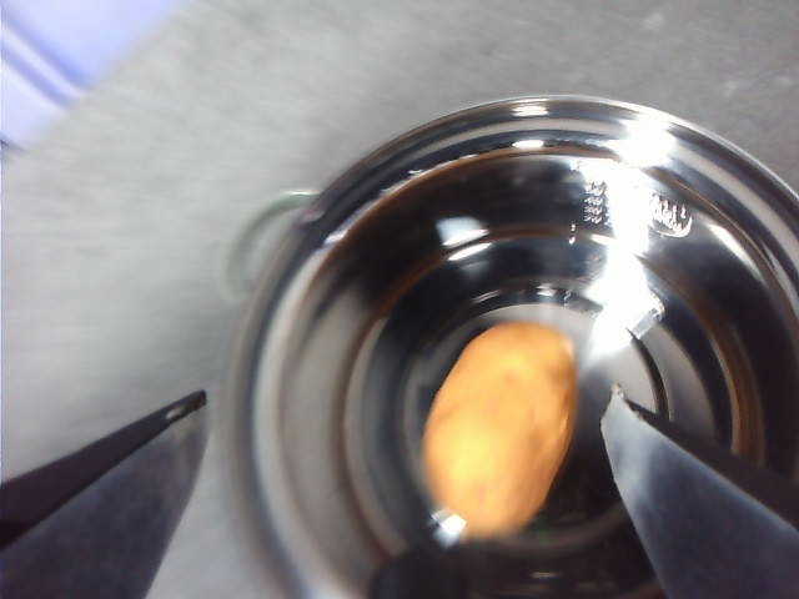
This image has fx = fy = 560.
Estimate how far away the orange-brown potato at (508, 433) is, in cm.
23.8
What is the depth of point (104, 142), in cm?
52.1
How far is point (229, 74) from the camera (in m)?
0.51
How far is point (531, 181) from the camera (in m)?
0.26
